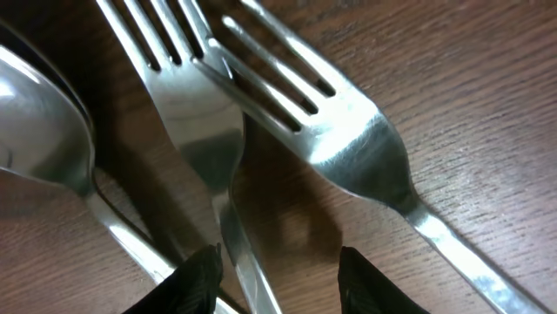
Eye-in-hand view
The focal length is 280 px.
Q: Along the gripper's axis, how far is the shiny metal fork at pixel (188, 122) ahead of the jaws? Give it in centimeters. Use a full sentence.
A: Moving straight along its axis, the tool tip reaches the level of the shiny metal fork at pixel (188, 122) after 0.9 centimeters.
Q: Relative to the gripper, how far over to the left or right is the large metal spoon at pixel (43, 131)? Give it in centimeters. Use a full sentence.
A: The arm's lateral step to align the jaws with the large metal spoon at pixel (43, 131) is 6.6 centimeters to the left.
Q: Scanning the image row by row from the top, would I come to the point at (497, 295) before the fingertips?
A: No.
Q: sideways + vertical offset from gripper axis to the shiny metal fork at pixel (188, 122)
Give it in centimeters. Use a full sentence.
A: Aligning the claw with the shiny metal fork at pixel (188, 122) in the gripper frame takes 2.6 centimeters to the left and 4.5 centimeters up.
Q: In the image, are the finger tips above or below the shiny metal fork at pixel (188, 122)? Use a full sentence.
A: In the image, the finger tips are below the shiny metal fork at pixel (188, 122).
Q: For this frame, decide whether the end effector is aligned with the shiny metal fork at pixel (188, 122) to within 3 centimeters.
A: no
